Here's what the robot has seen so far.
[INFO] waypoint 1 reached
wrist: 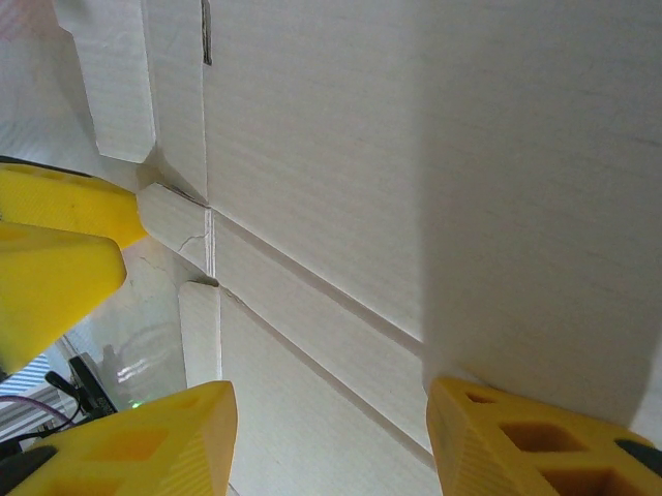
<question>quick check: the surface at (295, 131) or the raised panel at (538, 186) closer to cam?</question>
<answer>raised panel at (538, 186)</answer>
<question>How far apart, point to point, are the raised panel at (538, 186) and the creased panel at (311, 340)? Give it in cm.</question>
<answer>7.6</answer>
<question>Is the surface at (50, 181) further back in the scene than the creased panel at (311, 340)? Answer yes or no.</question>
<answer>yes</answer>
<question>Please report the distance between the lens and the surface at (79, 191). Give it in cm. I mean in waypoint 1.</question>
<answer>16.3</answer>
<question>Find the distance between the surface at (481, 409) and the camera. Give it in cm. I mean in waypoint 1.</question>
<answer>7.3</answer>
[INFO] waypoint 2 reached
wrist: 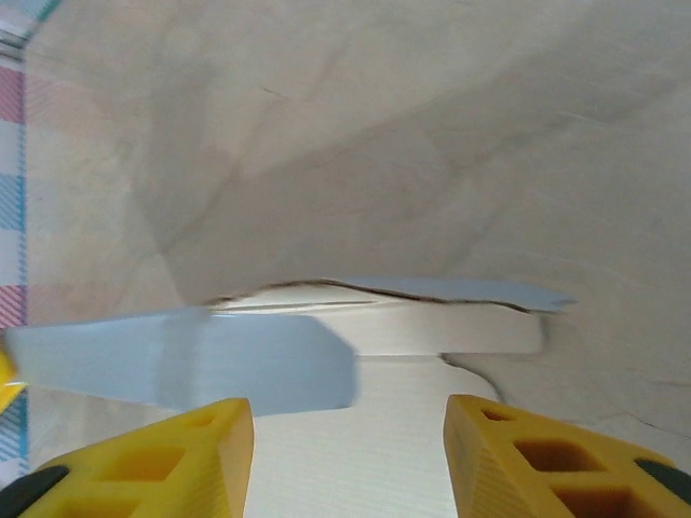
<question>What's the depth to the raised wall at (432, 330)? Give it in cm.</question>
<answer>21.4</answer>
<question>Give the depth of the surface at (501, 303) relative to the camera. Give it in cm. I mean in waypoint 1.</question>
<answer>7.6</answer>
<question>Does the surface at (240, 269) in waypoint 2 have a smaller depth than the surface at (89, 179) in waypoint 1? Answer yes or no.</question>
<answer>no</answer>
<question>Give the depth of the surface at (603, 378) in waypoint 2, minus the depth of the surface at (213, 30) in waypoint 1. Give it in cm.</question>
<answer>6.1</answer>
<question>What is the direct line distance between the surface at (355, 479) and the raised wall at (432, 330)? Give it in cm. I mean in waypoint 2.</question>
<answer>10.1</answer>
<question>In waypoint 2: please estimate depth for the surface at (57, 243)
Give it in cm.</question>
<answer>52.9</answer>
